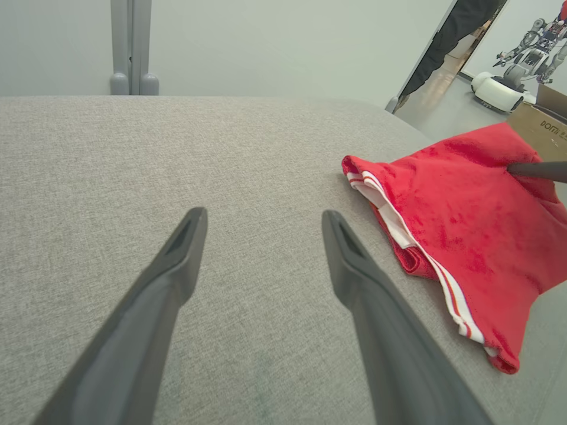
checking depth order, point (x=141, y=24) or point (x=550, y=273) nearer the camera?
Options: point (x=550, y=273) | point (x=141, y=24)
point (x=550, y=273)
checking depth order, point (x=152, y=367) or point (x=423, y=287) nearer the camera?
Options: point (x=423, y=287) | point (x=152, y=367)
point (x=152, y=367)
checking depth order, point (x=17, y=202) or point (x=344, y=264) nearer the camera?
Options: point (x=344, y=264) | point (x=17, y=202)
point (x=344, y=264)
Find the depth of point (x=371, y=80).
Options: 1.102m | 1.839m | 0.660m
1.102m
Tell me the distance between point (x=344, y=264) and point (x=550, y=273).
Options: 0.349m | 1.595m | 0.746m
0.349m
